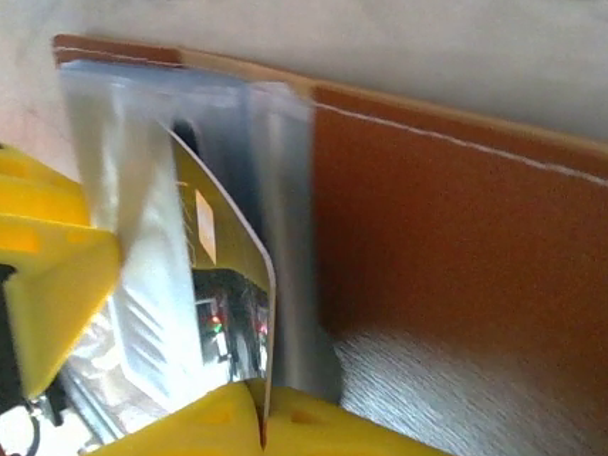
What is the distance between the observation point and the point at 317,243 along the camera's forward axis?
94 mm

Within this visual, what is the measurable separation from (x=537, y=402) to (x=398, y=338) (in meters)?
0.02

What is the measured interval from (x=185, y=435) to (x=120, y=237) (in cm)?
7.5

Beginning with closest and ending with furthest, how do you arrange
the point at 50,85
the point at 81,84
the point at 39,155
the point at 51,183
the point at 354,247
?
the point at 354,247, the point at 81,84, the point at 51,183, the point at 50,85, the point at 39,155

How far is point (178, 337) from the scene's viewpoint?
0.13m

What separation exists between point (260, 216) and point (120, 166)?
4.5 cm

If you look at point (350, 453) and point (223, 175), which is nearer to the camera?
point (350, 453)

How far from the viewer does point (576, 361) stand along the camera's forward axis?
0.07 m

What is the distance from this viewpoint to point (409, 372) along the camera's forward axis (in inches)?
3.50

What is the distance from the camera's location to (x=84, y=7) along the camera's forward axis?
0.14 m

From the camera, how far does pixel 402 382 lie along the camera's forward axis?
0.09 m

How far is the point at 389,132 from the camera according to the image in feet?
0.25

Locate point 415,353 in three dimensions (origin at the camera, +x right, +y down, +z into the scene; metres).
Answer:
(0.017, 0.019, 0.086)

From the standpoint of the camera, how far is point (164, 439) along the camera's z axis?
0.07 m

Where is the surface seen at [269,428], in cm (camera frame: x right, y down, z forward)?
(-0.5, 2.7, 7.5)

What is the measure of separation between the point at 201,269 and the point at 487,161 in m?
0.06

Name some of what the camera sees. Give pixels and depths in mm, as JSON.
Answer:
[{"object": "brown cover", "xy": [487, 233], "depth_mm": 70}]

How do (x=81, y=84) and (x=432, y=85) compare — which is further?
(x=81, y=84)
